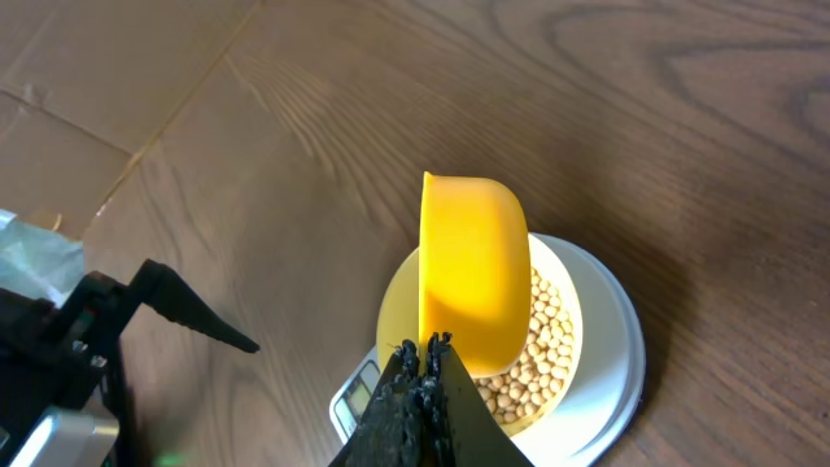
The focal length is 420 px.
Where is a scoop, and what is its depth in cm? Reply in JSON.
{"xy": [474, 265], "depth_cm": 11.1}
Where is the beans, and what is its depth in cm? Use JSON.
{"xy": [545, 349], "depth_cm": 23.9}
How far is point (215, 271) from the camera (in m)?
0.53
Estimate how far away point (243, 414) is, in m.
0.41
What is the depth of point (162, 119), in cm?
81.2
